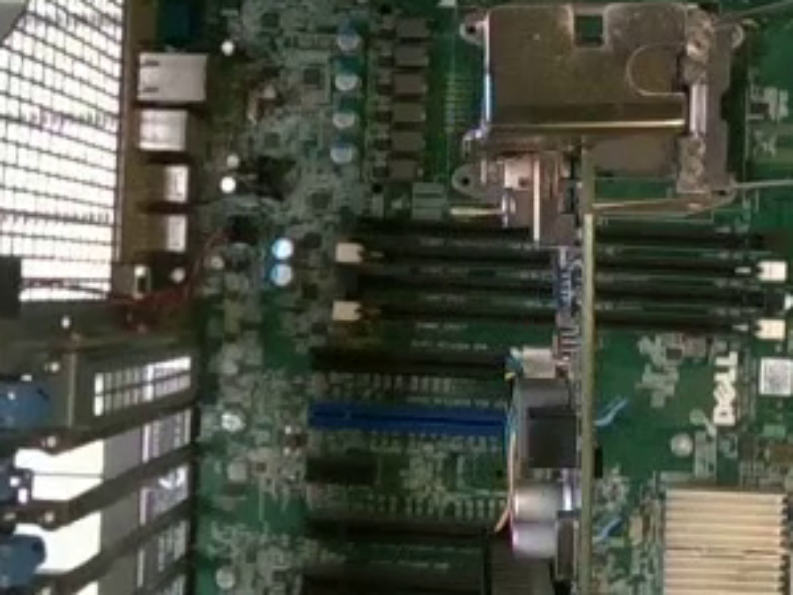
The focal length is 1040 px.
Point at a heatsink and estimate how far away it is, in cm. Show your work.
Location: (746, 561)
Edges: (664, 554), (789, 554)
Size in the image = 789 − 664 = 125 px
Physical size ≈ 4.4 cm
Distance from the camera = focal length × physical size ÷ size in the image = 1040 × 4.4 ÷ 125 = 36.6 cm
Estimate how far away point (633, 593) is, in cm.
37.9
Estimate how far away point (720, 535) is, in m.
0.372
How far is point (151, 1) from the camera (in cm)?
37.4
